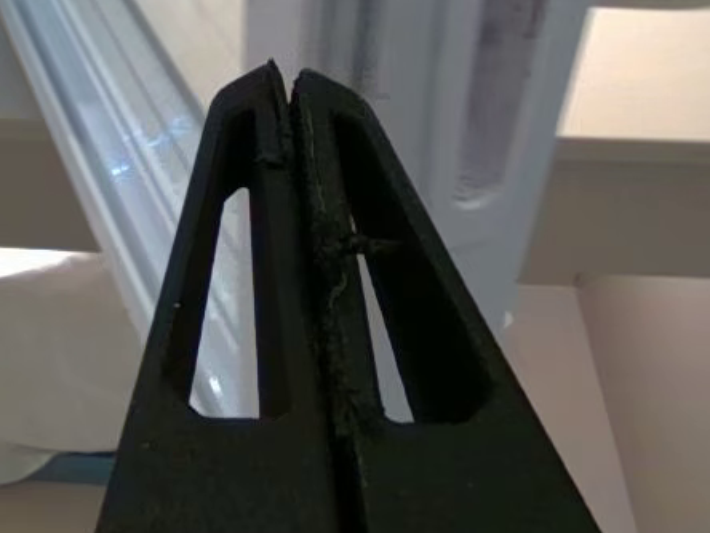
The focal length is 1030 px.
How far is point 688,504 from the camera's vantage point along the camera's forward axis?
2.734 feet

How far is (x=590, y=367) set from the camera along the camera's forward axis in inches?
40.98

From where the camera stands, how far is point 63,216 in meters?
0.525

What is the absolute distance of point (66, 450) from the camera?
843 millimetres

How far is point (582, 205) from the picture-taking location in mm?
534

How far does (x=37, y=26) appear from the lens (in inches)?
17.14

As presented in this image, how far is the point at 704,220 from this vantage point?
550 mm
